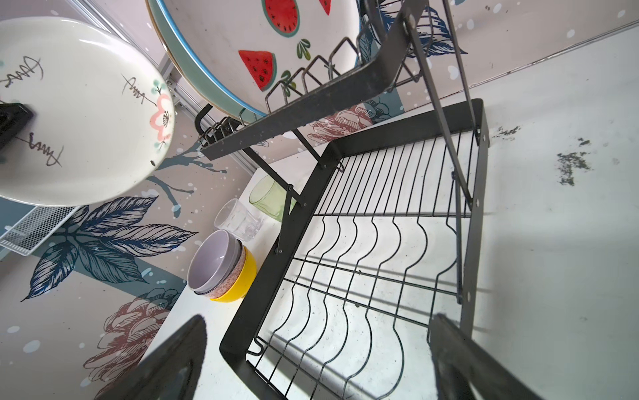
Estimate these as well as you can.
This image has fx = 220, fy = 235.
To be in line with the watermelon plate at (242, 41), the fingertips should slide 2 in left.
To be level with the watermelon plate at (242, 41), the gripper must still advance 6 in.
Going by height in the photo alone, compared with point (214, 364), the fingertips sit higher.
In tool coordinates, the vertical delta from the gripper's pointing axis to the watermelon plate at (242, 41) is 4 in up.
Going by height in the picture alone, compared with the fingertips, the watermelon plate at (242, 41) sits higher.
